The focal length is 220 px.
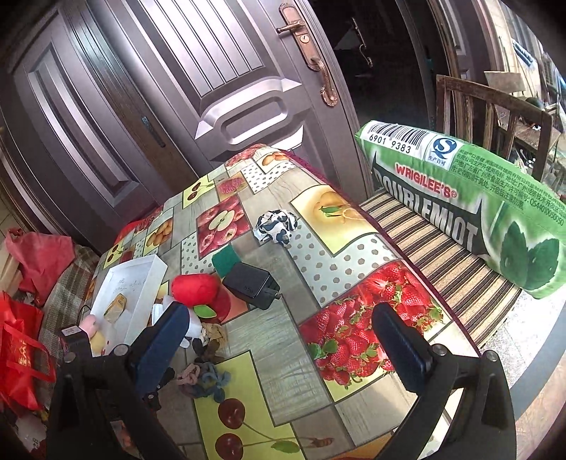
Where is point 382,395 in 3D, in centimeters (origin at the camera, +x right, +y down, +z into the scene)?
(9.6, 14.6, 15.0)

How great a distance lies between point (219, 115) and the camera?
0.78 meters

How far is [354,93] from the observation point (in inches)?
73.22

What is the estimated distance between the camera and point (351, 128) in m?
0.95

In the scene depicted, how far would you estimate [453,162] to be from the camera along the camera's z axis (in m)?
0.32

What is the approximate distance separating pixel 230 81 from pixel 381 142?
64.5cm

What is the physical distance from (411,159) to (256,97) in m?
0.68

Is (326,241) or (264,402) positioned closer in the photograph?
(264,402)

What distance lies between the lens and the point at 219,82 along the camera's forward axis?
691mm

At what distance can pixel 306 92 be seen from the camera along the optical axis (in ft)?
2.63

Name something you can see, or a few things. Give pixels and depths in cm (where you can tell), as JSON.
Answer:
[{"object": "long green cushion", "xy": [478, 212]}, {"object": "striped seat", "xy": [442, 248], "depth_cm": 38.6}]

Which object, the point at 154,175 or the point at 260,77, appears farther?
the point at 154,175

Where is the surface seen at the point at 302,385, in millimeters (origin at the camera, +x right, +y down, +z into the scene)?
(23, 155, 193)

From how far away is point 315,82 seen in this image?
0.78 meters

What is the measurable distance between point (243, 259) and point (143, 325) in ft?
0.79

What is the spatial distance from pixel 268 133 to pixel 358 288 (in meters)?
0.84

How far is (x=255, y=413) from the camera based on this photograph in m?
0.18

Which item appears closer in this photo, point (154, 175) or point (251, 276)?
point (251, 276)
